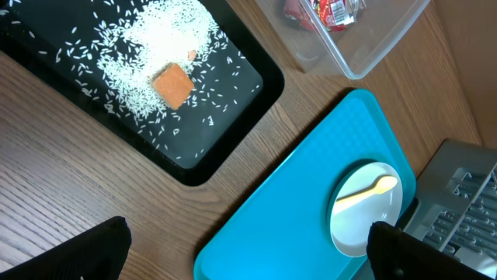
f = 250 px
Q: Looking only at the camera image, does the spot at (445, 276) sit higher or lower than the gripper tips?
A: The spot at (445, 276) is lower in the camera image.
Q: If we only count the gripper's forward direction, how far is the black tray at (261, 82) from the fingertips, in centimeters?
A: Estimated 28.1 cm.
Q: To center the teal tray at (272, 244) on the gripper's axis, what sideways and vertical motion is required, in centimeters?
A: The in-plane displacement from the gripper axis to the teal tray at (272, 244) amounts to 3.8 cm right and 26.4 cm down.
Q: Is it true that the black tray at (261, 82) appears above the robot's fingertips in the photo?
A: Yes.
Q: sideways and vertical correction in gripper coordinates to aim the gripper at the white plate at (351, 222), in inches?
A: The gripper should go 7.6 in right and 10.9 in down.
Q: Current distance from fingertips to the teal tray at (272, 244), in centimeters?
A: Around 35.0 cm to the teal tray at (272, 244).
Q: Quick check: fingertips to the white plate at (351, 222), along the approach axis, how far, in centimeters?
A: The white plate at (351, 222) is 29.1 cm ahead.
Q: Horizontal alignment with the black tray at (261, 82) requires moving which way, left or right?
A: Right, judging by the image.
